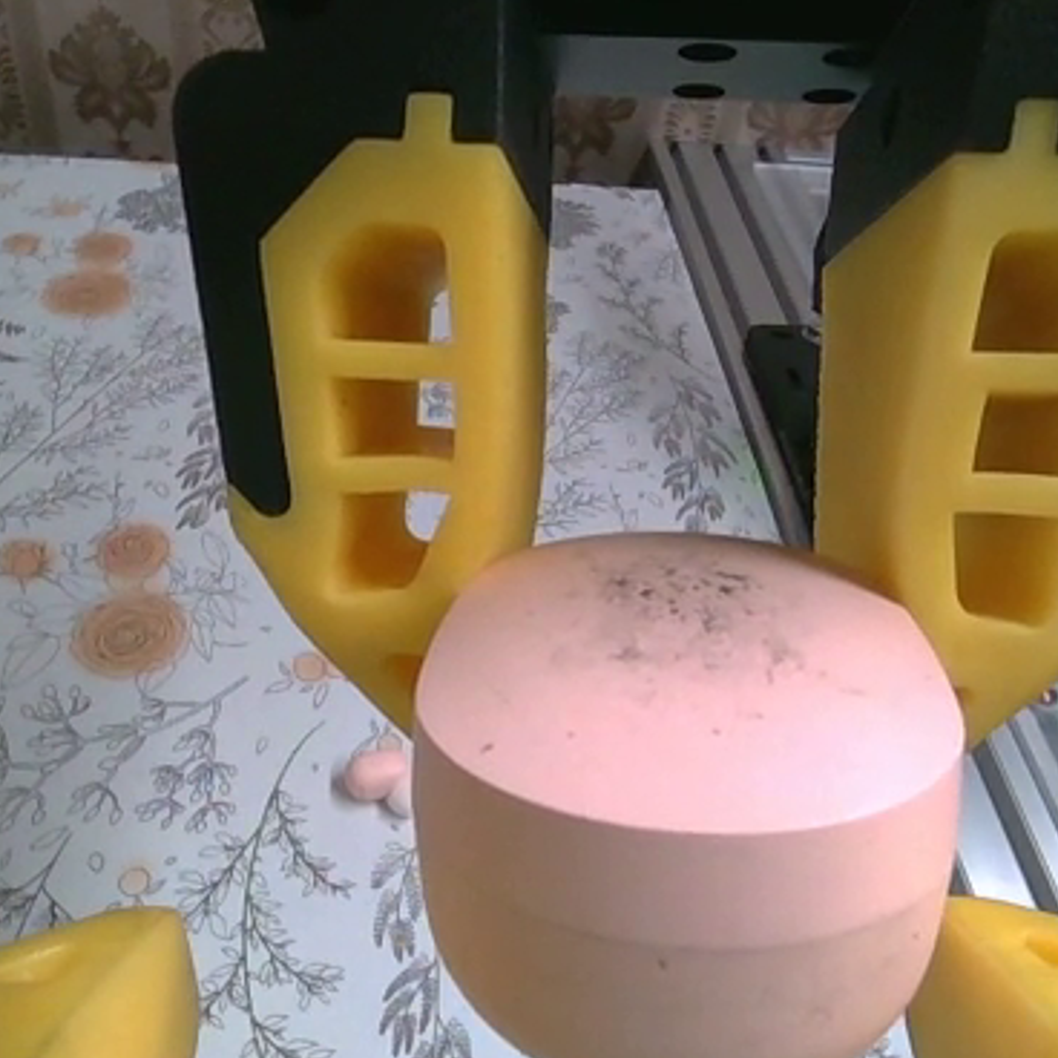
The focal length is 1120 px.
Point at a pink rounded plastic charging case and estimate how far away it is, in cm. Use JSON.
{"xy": [688, 751], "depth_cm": 7.4}
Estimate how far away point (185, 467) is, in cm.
45.9
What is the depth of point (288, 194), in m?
0.089
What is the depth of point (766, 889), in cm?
6.9
